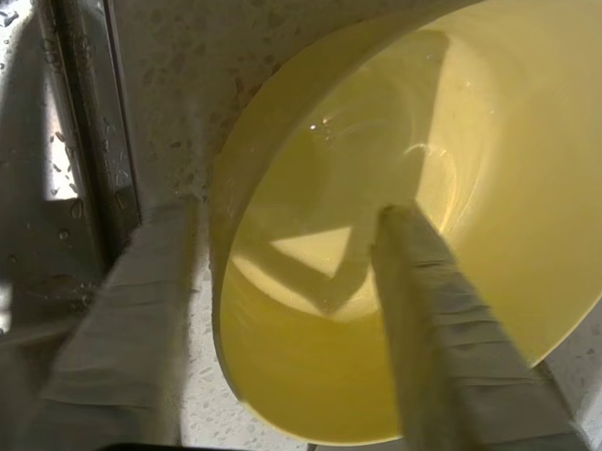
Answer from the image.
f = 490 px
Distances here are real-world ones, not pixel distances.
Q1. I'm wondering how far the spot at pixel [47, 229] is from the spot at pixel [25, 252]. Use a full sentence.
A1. The vector from the spot at pixel [25, 252] to the spot at pixel [47, 229] has a length of 23mm.

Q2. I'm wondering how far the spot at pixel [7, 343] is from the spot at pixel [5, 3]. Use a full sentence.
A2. The vector from the spot at pixel [5, 3] to the spot at pixel [7, 343] has a length of 233mm.

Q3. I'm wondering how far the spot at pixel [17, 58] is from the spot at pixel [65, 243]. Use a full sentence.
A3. The vector from the spot at pixel [65, 243] to the spot at pixel [17, 58] has a length of 127mm.

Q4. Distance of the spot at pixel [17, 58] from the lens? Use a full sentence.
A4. From where the picture was taken, the spot at pixel [17, 58] is about 277mm away.

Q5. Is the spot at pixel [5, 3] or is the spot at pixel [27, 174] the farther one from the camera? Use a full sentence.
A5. Comparing how far the spot at pixel [5, 3] and the spot at pixel [27, 174] are from the camera, the farther is the spot at pixel [27, 174].

